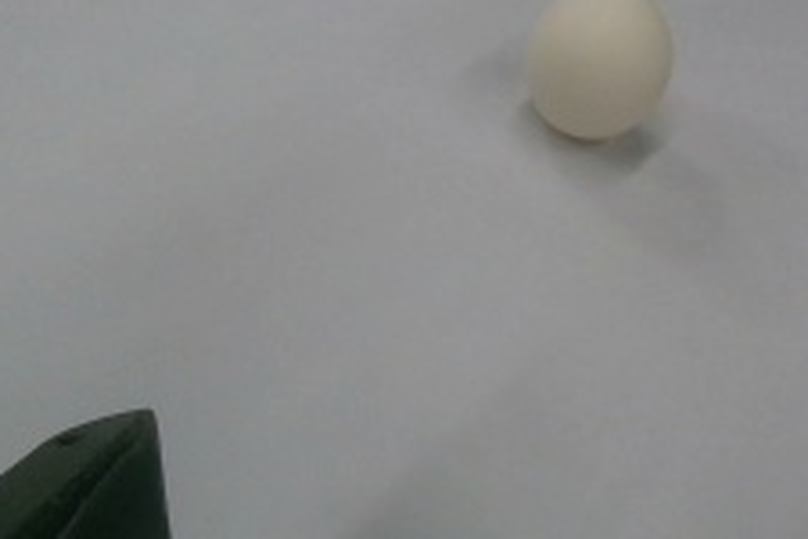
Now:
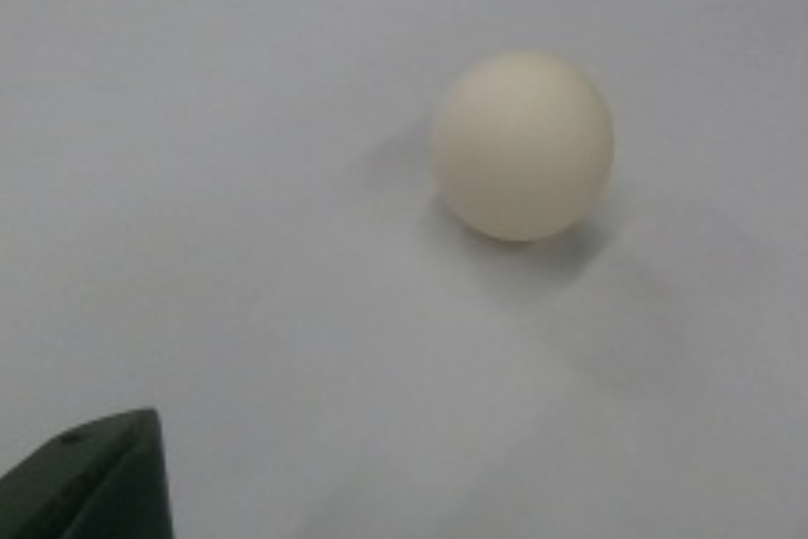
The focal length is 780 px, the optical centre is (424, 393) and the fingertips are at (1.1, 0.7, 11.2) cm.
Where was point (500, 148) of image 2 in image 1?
[585, 57]
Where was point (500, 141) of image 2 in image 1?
[586, 52]
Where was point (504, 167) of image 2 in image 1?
[588, 73]
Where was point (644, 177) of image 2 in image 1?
[692, 96]
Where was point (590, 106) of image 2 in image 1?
[657, 28]
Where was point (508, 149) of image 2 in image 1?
[592, 58]
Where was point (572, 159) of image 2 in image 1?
[639, 73]
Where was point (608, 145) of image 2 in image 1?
[668, 62]
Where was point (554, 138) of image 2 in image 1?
[626, 54]
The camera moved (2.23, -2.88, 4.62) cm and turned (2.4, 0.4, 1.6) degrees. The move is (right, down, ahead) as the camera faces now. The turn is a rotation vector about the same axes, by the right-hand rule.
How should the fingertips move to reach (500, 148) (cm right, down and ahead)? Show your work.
In image 1: (585, 57)
Lens distortion: small
Without the rotation = (585, 57) rotated by (-2.4, -0.4, -1.6) degrees = (568, 91)
Disparity in x = 568 - 500 = 68 px
Pixels from centre = 568 - 424 = 144 px
Depth = (focal length * move right - pixels from centre * move ahead) / disparity = (780 * 2.23 - 144 * 4.62) / 68 = (1739.4 - 665.28) / 68 = 1074.12 / 68 = 15.8 cm
Right of the camera = (x - centre x) * depth / focal length = (500 - 424) * 15.8 / 780 = 1.5 cm
Down from the camera = (y - centre y) * depth / focal length = (148 - 393) * 15.8 / 780 = -5.0 cm
From the fingertips = (right, down, depth) - fingertips = (1.5, -5.0, 15.8) - (1.1, 0.7, 11.2) = (0.4, -5.7, 4.6) cm
If I closed now, would that point be between the fingertips? no
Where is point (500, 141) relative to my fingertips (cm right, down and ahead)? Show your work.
In image 1: (586, 52)
Lens distortion: small
Without the rotation = (586, 52) rotated by (-2.4, -0.4, -1.6) degrees = (569, 86)
Disparity in x = 569 - 500 = 69 px
Pixels from centre = 569 - 424 = 145 px
Depth = (focal length * move right - pixels from centre * move ahead) / disparity = (780 * 2.23 - 145 * 4.62) / 69 = (1739.4 - 669.9) / 69 = 1069.5 / 69 = 15.5 cm
Right of the camera = (x - centre x) * depth / focal length = (500 - 424) * 15.5 / 780 = 1.5 cm
Down from the camera = (y - centre y) * depth / focal length = (141 - 393) * 15.5 / 780 = -5.0 cm
From the fingertips = (right, down, depth) - fingertips = (1.5, -5.0, 15.5) - (1.1, 0.7, 11.2) = (0.4, -5.7, 4.3) cm
If I closed now, would that point be between the fingertips? no
